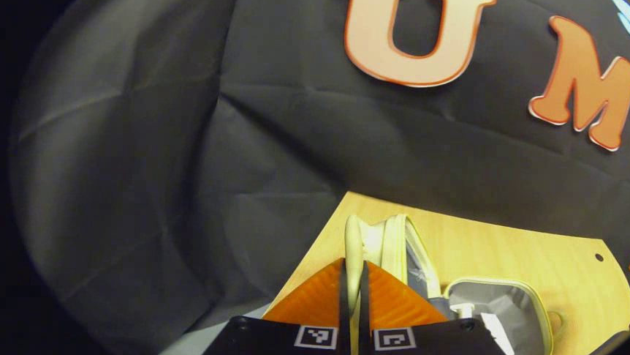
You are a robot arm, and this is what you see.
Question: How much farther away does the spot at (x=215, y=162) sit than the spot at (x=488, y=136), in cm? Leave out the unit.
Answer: 22.0

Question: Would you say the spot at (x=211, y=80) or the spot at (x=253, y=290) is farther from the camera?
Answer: spot at (x=253, y=290)

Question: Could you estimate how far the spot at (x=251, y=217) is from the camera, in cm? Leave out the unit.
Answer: 74.9

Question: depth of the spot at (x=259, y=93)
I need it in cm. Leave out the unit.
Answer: 63.7

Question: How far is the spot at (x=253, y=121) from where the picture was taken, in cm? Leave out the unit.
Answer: 67.6

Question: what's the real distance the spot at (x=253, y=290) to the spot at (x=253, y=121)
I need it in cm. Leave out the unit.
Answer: 66.2

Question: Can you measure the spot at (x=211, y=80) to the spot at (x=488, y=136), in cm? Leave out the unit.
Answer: 76.9

